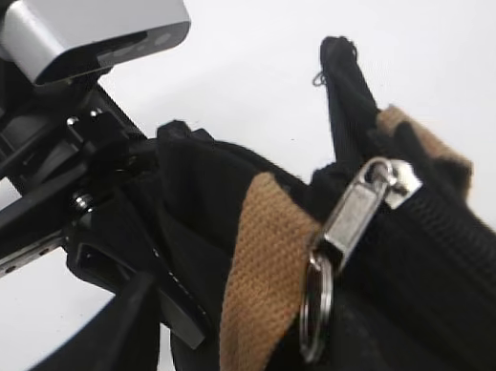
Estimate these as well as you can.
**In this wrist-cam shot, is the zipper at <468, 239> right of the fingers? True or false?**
True

